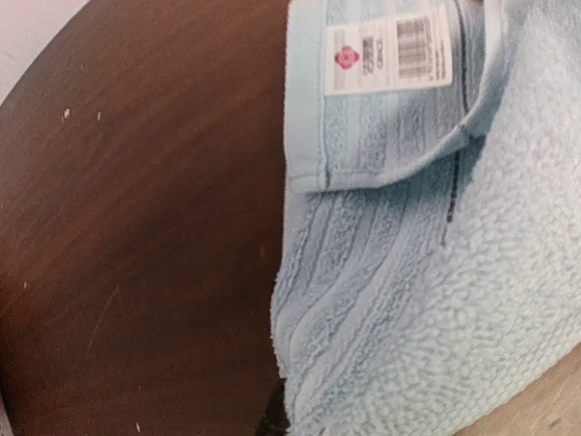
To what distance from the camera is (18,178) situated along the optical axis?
237 mm

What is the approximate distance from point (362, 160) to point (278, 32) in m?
0.098

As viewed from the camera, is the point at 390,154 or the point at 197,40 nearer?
the point at 390,154

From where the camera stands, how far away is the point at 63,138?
0.215 meters

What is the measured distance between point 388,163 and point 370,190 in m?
0.012

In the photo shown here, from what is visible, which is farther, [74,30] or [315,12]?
[74,30]

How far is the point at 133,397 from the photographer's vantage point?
0.145m

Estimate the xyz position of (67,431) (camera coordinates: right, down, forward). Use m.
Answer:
(-0.154, 0.145, 0.159)

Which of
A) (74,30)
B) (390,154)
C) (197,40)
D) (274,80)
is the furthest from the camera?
(74,30)

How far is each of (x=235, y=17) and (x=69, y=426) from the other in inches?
11.31

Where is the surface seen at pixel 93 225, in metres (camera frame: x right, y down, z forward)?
(-0.121, 0.004, 0.178)

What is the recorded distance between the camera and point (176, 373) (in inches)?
5.47

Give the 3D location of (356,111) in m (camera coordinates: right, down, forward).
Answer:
(0.025, -0.040, 0.118)

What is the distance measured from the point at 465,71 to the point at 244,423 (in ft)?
0.552

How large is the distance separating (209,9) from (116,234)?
6.09 inches

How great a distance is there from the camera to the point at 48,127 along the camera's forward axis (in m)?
0.231

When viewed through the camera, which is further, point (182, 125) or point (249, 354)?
point (182, 125)

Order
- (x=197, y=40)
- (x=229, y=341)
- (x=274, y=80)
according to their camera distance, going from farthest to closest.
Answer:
(x=197, y=40)
(x=274, y=80)
(x=229, y=341)

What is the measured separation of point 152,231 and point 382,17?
0.482ft

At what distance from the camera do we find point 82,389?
159 mm

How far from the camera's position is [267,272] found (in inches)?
5.25

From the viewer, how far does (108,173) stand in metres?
0.183

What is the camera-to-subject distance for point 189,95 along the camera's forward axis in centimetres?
17.2
